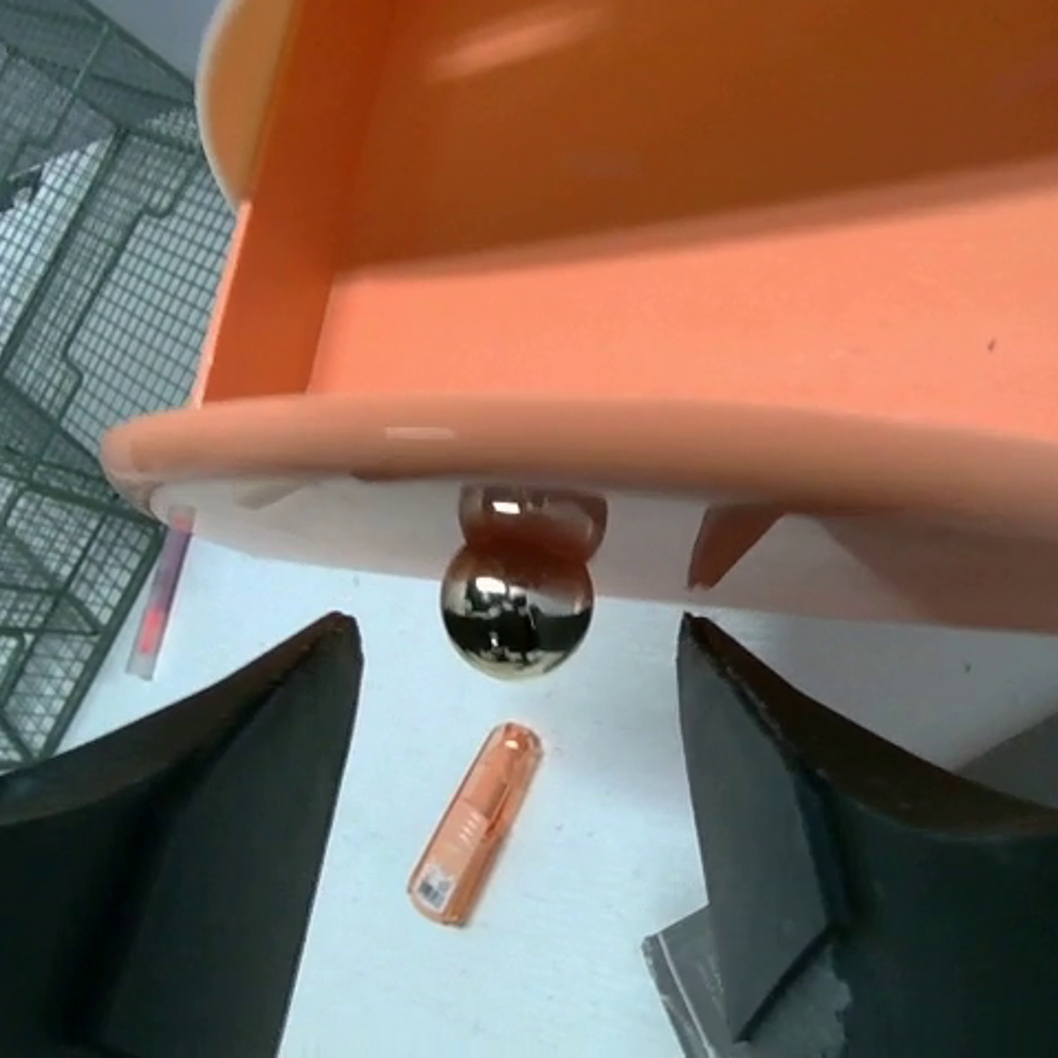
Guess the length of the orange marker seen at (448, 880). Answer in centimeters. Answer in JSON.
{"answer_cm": 8.4}
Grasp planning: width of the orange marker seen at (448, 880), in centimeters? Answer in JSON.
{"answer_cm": 2.6}
